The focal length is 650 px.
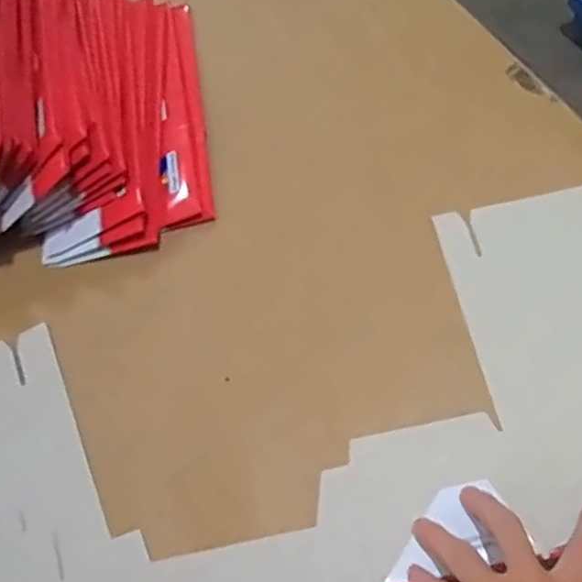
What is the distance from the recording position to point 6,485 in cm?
50.3

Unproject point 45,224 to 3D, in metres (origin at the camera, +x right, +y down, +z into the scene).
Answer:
(-0.230, -0.064, 0.638)

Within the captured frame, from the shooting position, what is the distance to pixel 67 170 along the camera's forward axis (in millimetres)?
595

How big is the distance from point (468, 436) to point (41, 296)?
0.398 m

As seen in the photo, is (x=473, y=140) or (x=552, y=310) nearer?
(x=552, y=310)

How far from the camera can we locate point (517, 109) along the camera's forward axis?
24.49 inches

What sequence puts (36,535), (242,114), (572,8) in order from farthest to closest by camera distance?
(572,8), (242,114), (36,535)

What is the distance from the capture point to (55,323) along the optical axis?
1.919 feet

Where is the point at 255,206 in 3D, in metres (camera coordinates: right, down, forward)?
(-0.034, -0.082, 0.635)

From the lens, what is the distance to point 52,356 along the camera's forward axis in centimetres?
56.7

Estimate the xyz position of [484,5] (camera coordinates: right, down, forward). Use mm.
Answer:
(558, -826, 1815)

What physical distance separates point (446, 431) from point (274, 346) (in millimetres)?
189

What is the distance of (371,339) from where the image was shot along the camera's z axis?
2.058 ft

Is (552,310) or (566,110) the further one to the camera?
(566,110)

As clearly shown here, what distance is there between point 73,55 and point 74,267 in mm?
228

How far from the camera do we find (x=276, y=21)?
0.740 m

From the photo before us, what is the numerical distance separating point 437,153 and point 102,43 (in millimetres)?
377

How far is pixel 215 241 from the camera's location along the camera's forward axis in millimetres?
618

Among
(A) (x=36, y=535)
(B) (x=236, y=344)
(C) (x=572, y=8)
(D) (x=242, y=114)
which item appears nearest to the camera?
(A) (x=36, y=535)

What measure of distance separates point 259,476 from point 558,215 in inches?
13.57

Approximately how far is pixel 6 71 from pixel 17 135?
0.322ft

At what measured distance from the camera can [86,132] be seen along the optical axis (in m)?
0.604

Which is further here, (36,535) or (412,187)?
(412,187)
